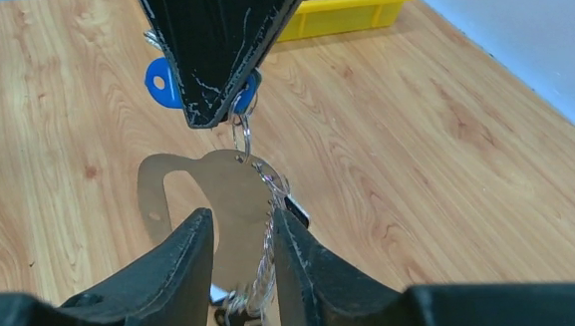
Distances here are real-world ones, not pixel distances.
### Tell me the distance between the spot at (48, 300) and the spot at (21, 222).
8.3 cm

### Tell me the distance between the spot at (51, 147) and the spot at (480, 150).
48.6 cm

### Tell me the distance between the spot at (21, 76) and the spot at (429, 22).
60.2 cm

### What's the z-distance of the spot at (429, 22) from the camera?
71.3 cm

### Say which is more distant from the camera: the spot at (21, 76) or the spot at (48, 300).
the spot at (21, 76)

